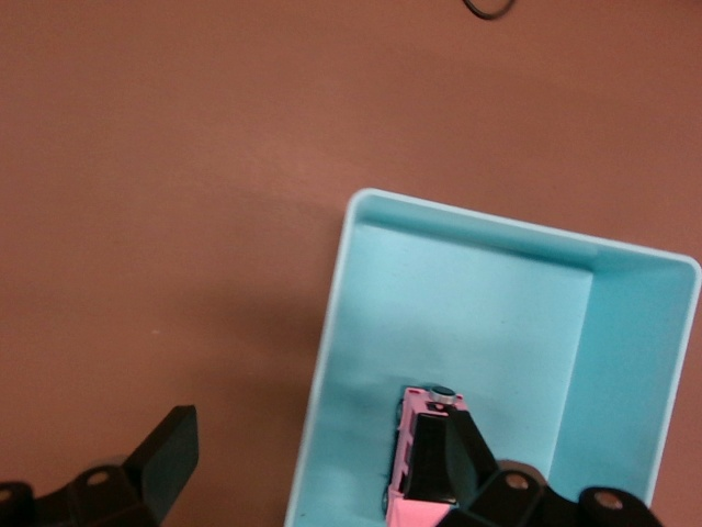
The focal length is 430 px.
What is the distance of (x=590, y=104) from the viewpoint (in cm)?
37.4

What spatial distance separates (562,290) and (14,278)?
18.36 inches

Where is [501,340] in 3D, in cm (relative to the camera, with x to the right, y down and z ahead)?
(13.1, 6.7, 37.4)

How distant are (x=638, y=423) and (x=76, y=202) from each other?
464 millimetres

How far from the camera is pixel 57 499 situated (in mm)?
104

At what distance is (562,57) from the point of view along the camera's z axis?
0.371 meters

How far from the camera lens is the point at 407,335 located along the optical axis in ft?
1.211

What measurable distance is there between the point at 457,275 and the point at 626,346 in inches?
5.44

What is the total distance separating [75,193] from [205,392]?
0.198 meters

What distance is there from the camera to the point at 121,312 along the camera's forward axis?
35.5 cm

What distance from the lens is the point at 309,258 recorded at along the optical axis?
1.192ft

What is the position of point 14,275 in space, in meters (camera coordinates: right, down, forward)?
(-0.280, 0.008, 0.348)

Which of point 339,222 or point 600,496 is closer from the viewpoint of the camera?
point 600,496

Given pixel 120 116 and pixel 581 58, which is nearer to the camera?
pixel 120 116

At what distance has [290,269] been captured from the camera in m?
0.363

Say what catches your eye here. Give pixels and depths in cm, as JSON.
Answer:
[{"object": "car", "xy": [422, 461], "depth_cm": 31.5}]

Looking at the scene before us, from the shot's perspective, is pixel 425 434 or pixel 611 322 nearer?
pixel 425 434

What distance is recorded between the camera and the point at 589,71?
37.3 cm
